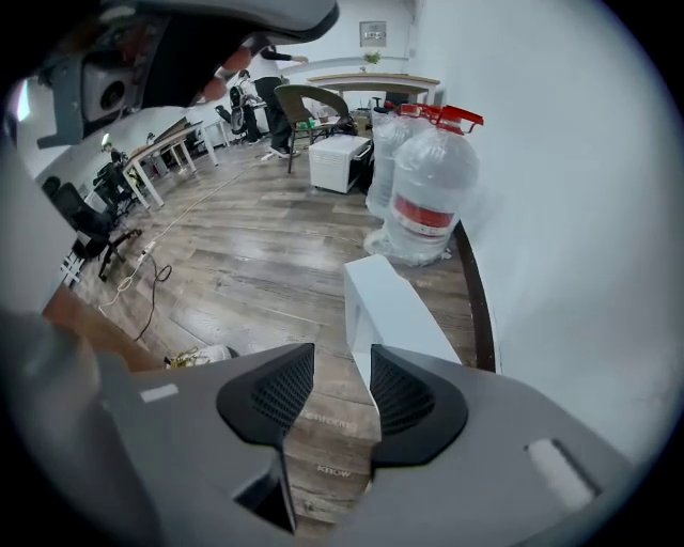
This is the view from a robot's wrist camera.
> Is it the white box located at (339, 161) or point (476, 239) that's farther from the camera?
The white box located at (339, 161)
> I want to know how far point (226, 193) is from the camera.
112.2 cm
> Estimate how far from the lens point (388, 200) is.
68.4 cm
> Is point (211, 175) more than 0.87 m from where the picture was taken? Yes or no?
Yes
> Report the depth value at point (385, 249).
62.1 cm
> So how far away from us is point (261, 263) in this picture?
64.5 cm
